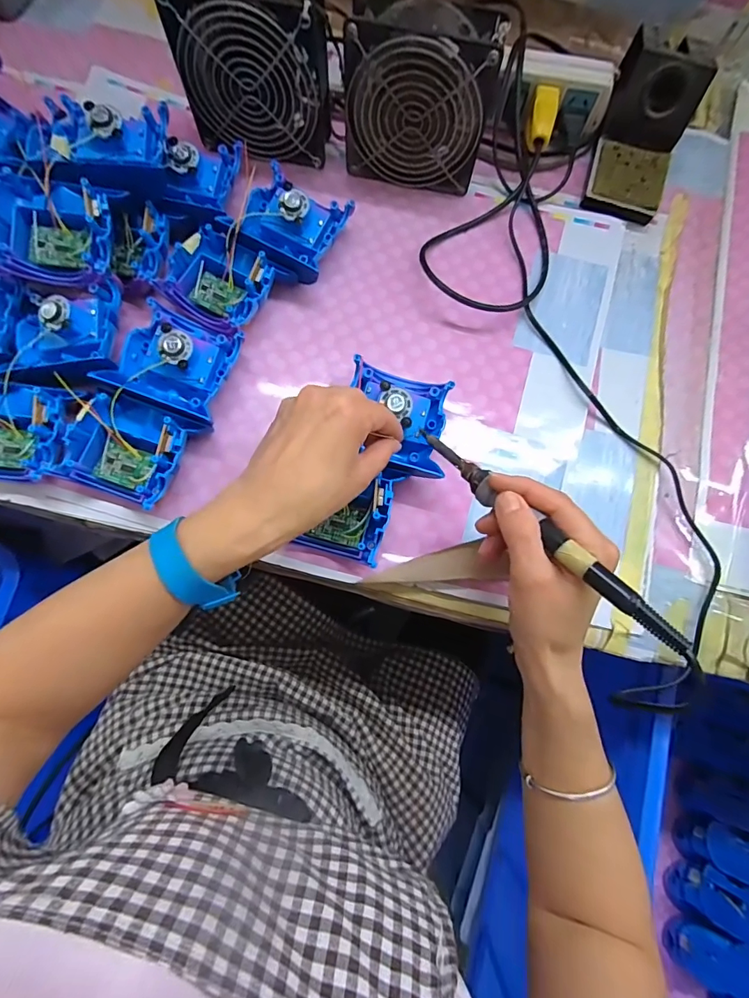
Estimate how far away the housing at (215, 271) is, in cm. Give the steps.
Edge pixels: (169, 253), (263, 304)
Real size parallel to the image plane ≈ 9.2 cm
Size in the image = √((263 − 169)² + (304 − 253)²) = 107 px
Focal length ≈ 440 px
Depth = focal length × real size ÷ size in the image = 440 × 9.2 ÷ 107 = 37.8 cm
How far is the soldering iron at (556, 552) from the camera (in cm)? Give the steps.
Edge pixels: (426, 439), (692, 654)
Real size parallel to the image plane ≈ 21.5 cm
Size in the image = √((692 − 426)² + (654 − 439)²) = 342 px
Depth = focal length × real size ÷ size in the image = 440 × 21.5 ÷ 342 = 27.7 cm
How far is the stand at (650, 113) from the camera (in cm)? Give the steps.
Edge pixels: (684, 39), (610, 215)
Real size parallel to the image plane ≈ 17.6 cm
Size in the image = √((684 − 610)² + (215 − 39)²) = 191 px
Depth = focal length × real size ÷ size in the image = 440 × 17.6 ÷ 191 = 40.5 cm
